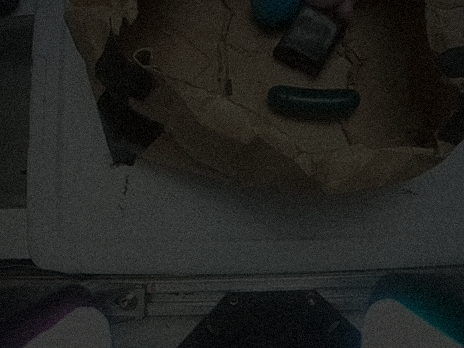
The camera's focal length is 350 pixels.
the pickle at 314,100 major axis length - 71 mm.
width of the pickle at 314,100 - 23 mm.
